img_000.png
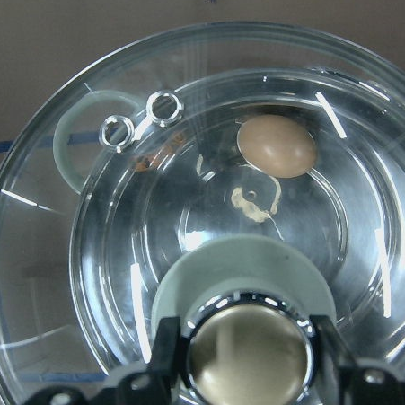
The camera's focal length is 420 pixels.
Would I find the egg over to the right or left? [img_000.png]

right

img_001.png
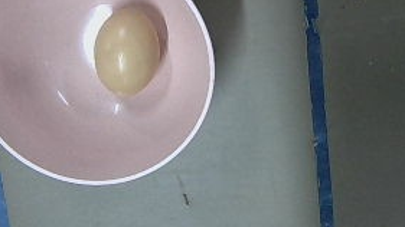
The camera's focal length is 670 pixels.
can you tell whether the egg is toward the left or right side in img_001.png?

left

